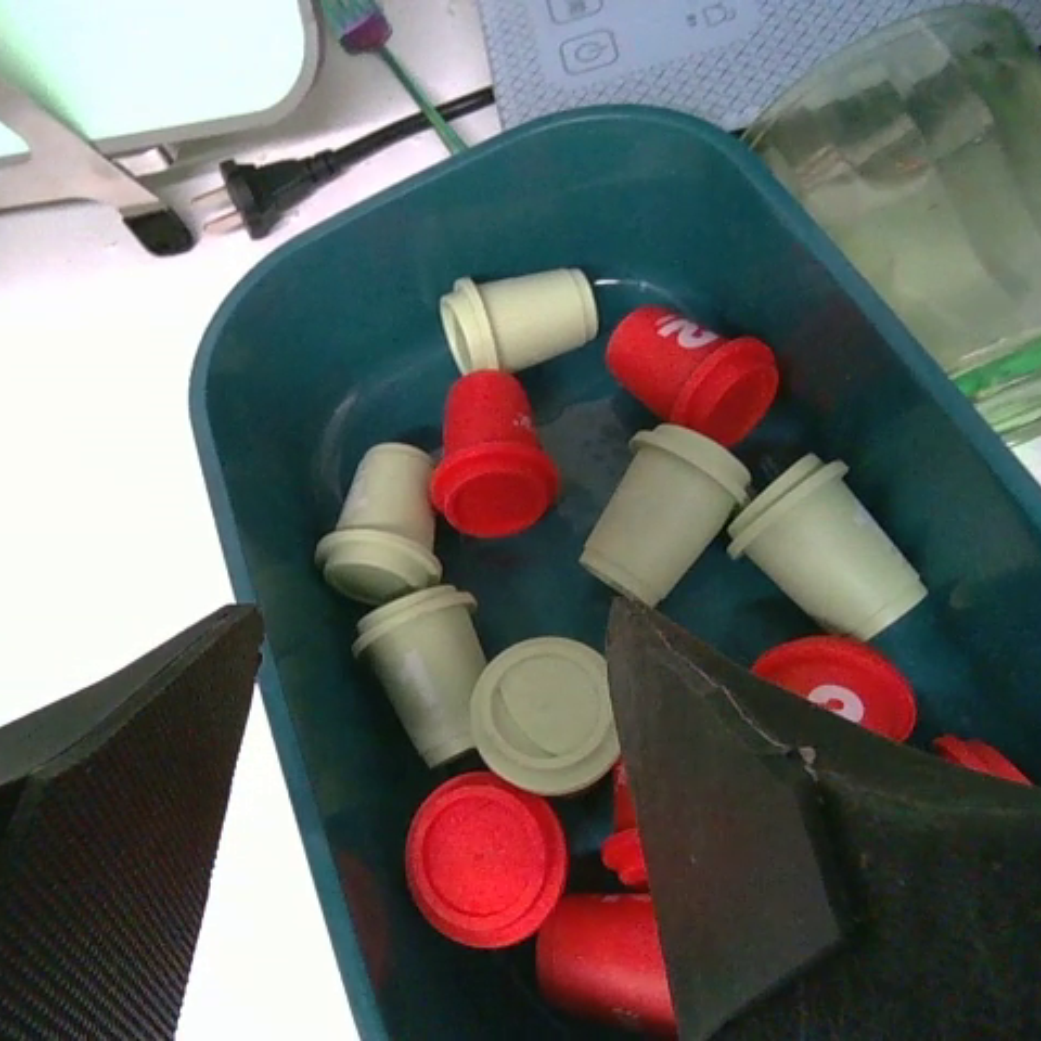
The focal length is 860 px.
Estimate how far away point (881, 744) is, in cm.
8.4
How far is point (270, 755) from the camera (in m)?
0.255
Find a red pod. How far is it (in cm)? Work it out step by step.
Pixel: (497, 478)
Edges: (495, 371), (495, 536)
Size in the image = 536 - 371 = 165 px
True size ≈ 5.0 cm
Depth = focal length · true size / size in the image = 860 · 5.0 / 165 = 26.1 cm
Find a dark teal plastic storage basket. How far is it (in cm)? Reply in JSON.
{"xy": [324, 363], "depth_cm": 28.0}
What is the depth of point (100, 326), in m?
0.351
